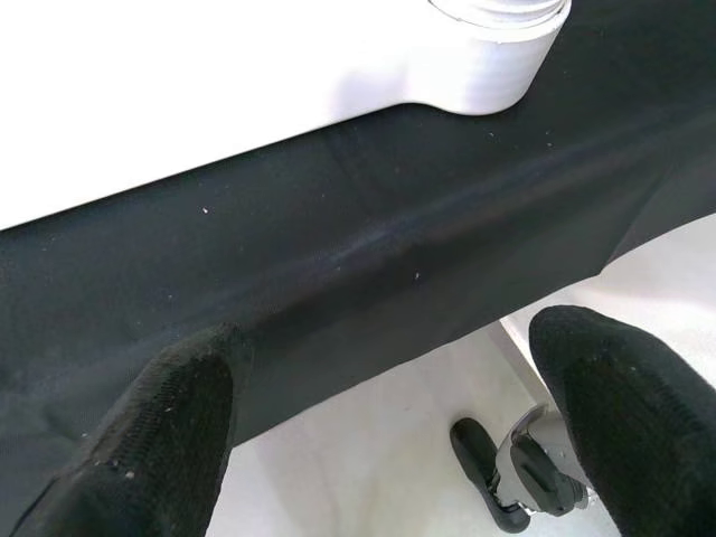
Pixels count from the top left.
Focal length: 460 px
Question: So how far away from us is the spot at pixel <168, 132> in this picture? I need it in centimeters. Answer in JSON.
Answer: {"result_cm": 15.8}

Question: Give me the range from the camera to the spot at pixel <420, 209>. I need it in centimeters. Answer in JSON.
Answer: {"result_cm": 17.6}

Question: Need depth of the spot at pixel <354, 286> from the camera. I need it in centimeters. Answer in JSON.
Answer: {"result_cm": 17.4}

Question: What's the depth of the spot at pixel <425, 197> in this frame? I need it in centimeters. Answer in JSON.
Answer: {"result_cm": 17.8}

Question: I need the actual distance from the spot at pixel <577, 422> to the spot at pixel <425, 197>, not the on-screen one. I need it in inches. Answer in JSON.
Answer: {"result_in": 4.4}

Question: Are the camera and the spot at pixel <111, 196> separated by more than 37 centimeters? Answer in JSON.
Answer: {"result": false}

